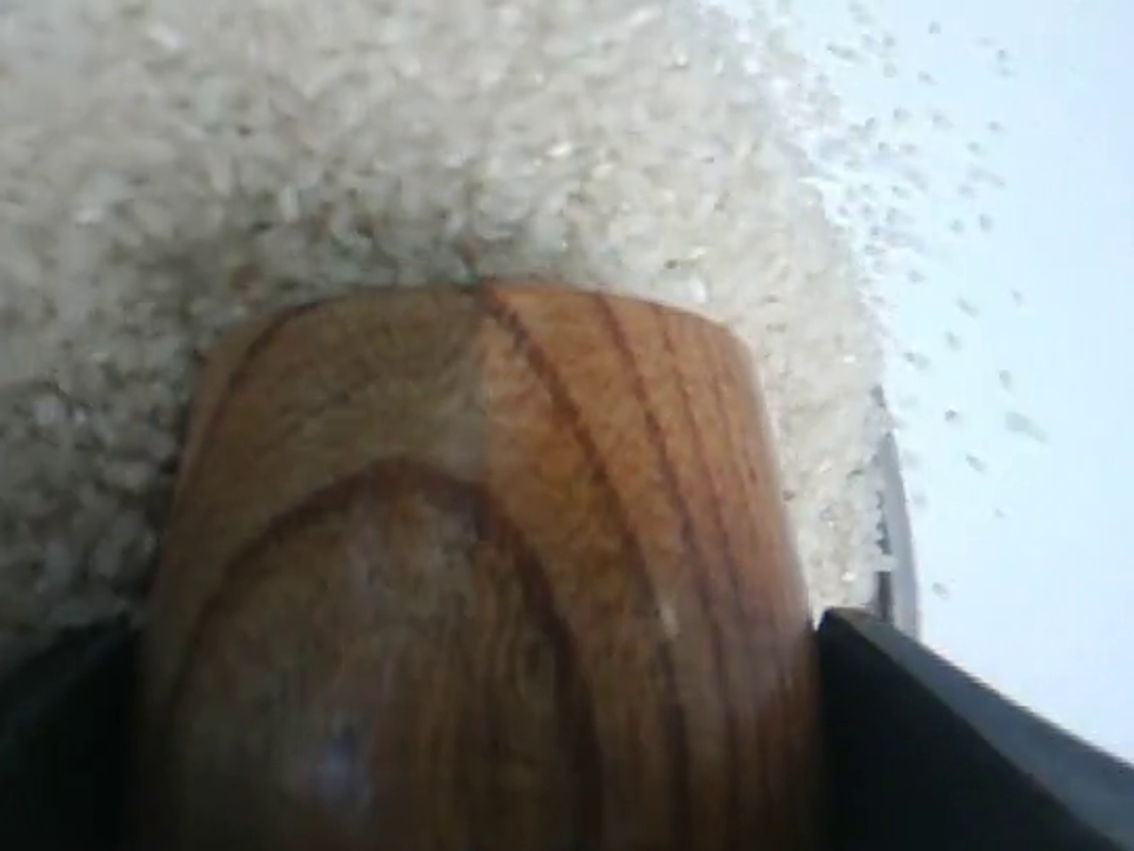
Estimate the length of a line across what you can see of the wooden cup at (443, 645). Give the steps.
True span: about 6.2 cm
Opposite edges: (143, 645), (811, 645)
Span in the image = 811 - 143 = 668 px
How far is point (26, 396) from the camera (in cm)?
10.4
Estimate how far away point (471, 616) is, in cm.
8.1
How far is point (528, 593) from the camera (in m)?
0.08
